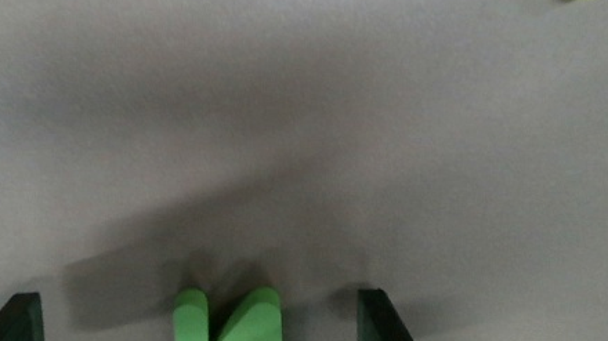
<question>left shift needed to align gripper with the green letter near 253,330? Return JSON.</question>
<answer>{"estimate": false}</answer>
